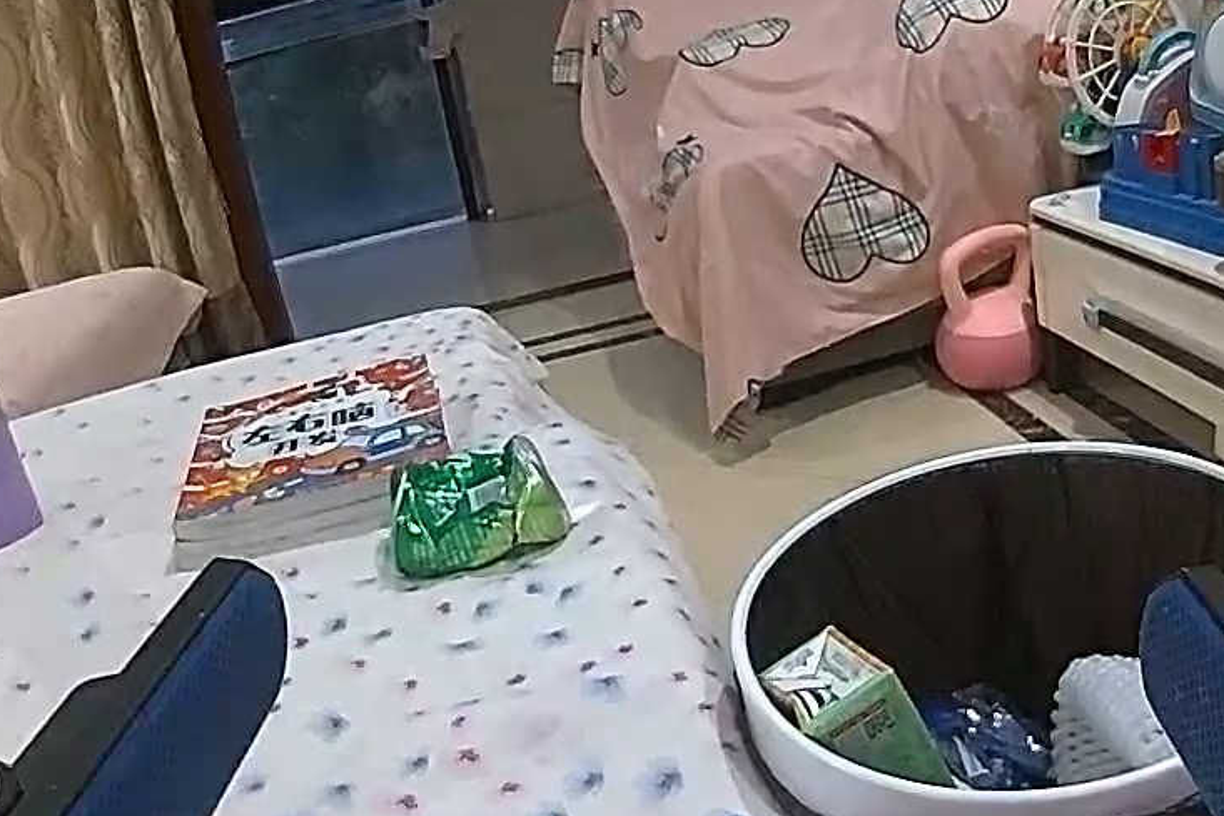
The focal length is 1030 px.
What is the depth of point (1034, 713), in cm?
41.6
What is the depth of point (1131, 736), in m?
0.28
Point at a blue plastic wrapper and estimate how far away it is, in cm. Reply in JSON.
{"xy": [986, 741], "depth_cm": 36.7}
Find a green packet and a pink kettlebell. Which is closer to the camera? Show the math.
Green packet: at (476, 508), depth: about 46.3 cm
Pink kettlebell: at (986, 341), depth: about 161.0 cm
Comparison: 46.3 < 161.0
Answer: green packet
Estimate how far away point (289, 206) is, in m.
3.76
